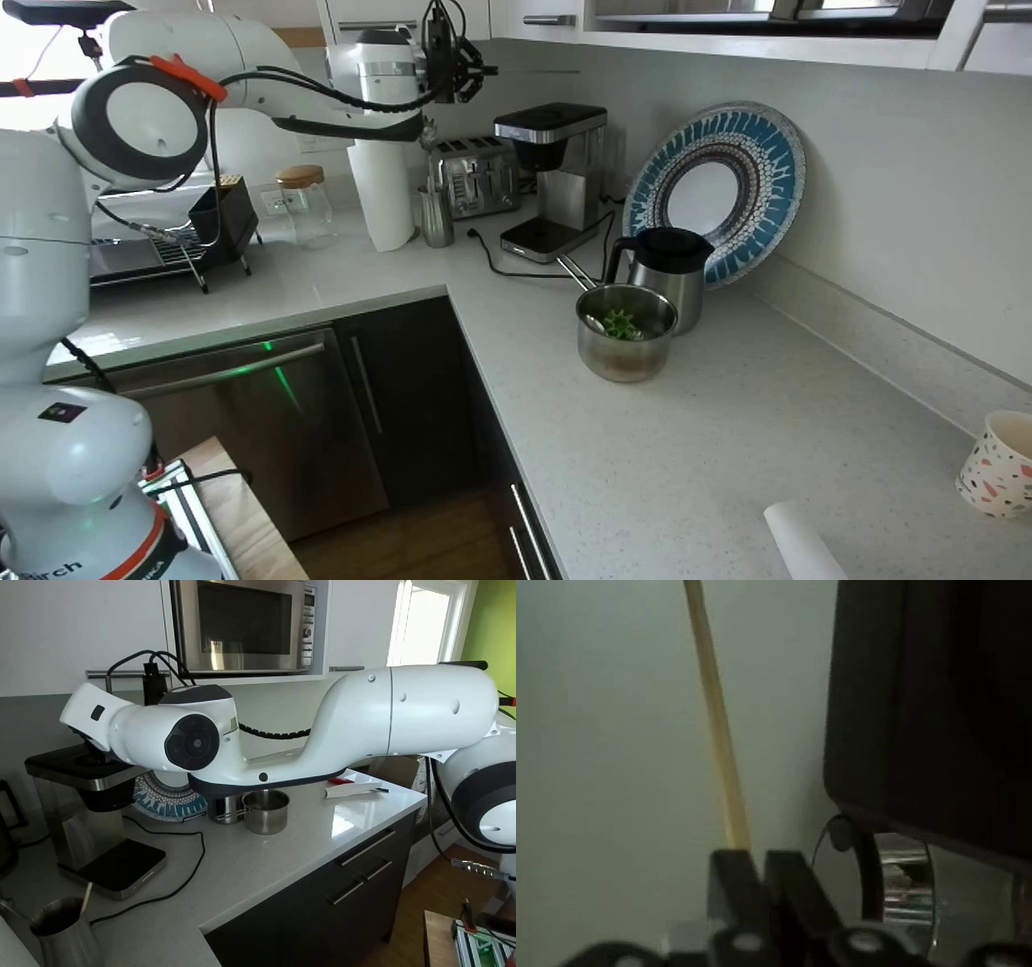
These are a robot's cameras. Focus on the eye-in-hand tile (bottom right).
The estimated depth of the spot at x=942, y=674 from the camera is 29.9 centimeters.
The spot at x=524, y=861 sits 67.5 centimeters from the camera.
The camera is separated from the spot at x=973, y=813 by 27.8 centimeters.
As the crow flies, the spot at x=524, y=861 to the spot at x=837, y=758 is 38.6 centimeters.
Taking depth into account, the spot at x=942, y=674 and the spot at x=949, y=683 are 0.6 centimeters apart.
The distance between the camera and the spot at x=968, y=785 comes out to 28.2 centimeters.
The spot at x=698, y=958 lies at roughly 13.0 centimeters from the camera.
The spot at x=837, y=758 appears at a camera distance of 37.8 centimeters.
